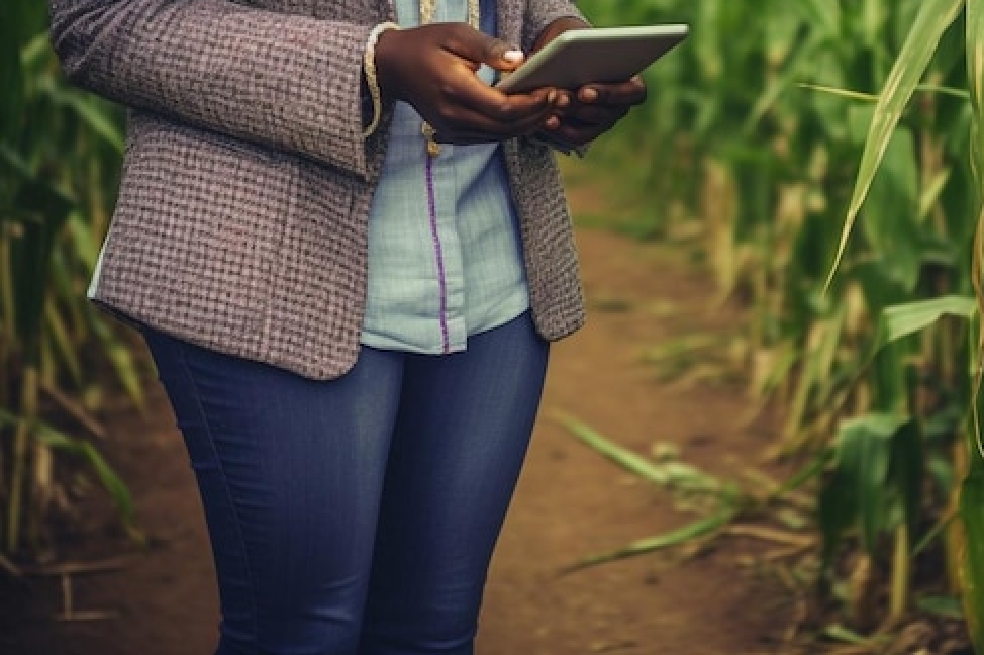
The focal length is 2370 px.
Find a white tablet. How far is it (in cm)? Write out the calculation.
Location: (595, 57)
Endpoints: (498, 81), (687, 33)
Span in pixels = √((687 - 498)² + (81 - 33)²) = 195 px
Physical span ≈ 16.7 cm
Depth = focal length × physical span / span in pixels = 2370 × 16.7 / 195 = 203.0 cm
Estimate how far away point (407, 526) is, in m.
2.244
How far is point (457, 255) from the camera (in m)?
2.157
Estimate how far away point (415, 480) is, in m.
2.229
